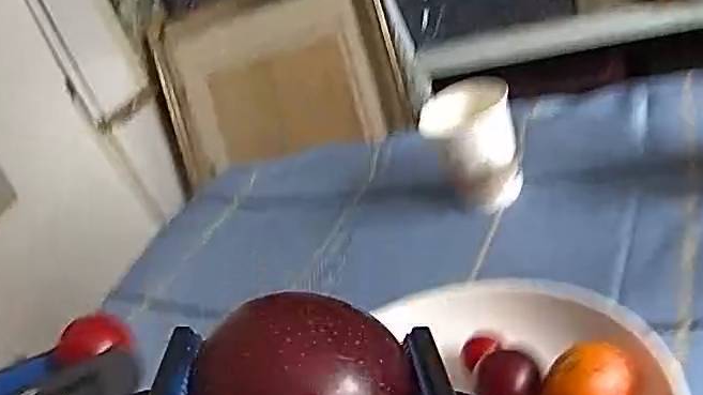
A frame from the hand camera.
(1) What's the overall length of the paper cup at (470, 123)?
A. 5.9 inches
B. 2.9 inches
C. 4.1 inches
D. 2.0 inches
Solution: C.
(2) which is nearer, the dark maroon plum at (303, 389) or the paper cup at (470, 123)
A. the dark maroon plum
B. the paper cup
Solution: A.
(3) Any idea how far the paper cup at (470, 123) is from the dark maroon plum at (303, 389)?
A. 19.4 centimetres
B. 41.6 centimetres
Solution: B.
